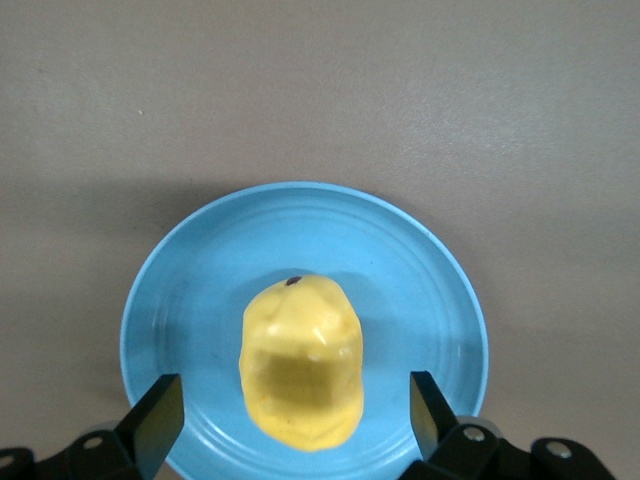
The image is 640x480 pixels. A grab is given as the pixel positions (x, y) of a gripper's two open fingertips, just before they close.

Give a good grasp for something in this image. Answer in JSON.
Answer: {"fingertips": [[229, 350], [383, 352]]}

